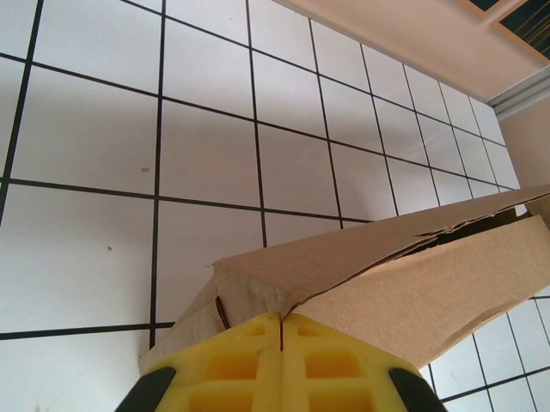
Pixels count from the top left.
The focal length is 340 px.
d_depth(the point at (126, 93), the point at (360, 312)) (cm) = 16
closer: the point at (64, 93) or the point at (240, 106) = point at (64, 93)
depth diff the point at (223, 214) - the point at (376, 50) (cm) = -25
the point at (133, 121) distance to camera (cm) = 29
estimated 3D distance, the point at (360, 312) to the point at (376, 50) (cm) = 53
